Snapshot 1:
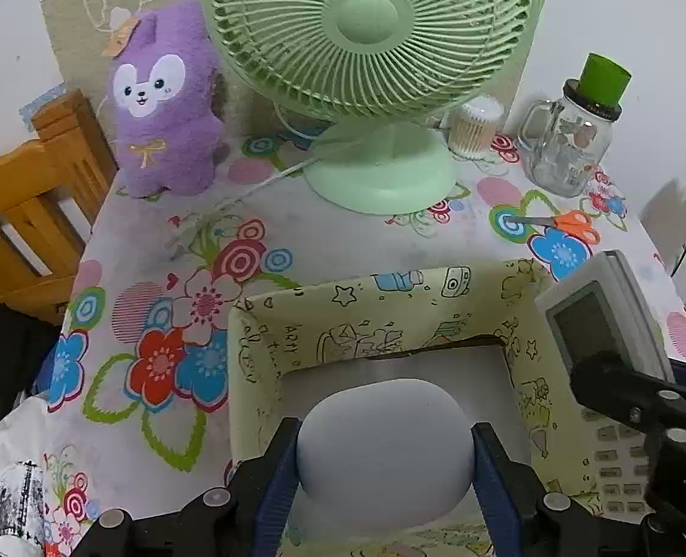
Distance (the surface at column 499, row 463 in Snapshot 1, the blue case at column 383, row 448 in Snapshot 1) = 34 millimetres.
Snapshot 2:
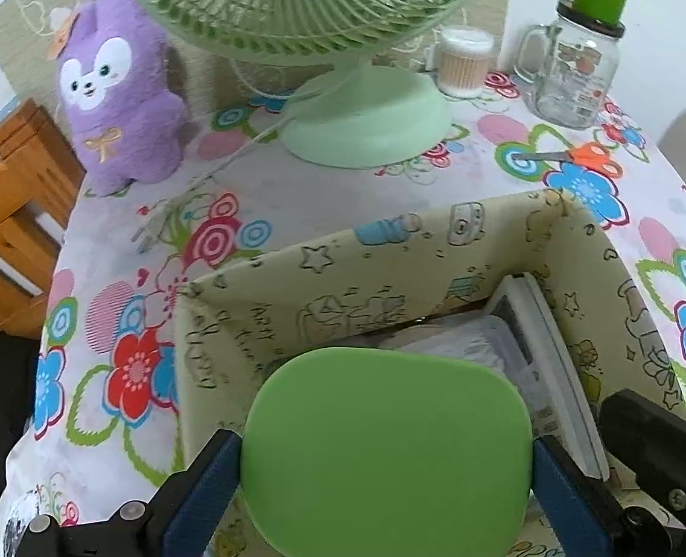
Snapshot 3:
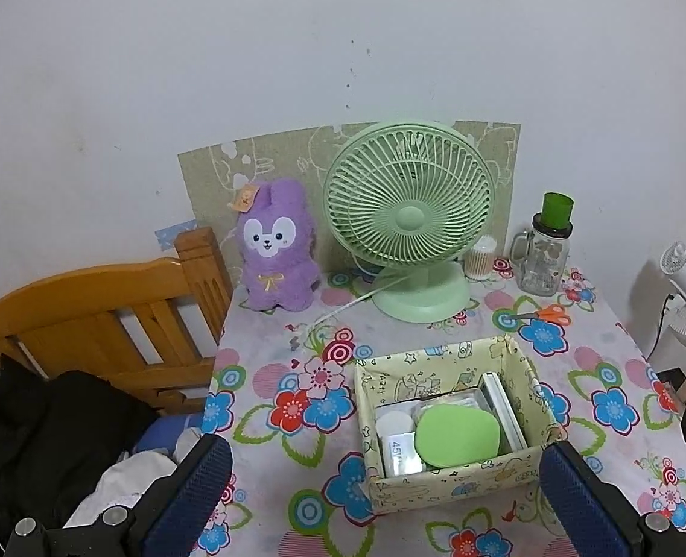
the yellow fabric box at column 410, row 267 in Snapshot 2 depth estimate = 173 millimetres.
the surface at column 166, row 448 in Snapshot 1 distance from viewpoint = 245 millimetres.
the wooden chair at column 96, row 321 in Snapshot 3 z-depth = 736 millimetres.
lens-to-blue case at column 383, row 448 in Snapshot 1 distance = 98 millimetres.
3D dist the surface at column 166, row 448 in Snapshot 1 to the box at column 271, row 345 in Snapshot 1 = 127 millimetres.
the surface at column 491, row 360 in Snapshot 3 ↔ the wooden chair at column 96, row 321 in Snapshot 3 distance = 833 millimetres.
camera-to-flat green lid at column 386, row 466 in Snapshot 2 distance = 97 millimetres.
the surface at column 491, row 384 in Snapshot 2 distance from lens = 104 millimetres.
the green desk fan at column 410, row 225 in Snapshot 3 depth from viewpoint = 452 millimetres.
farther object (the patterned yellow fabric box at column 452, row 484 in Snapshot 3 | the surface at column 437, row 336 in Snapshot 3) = The surface at column 437, row 336 in Snapshot 3.
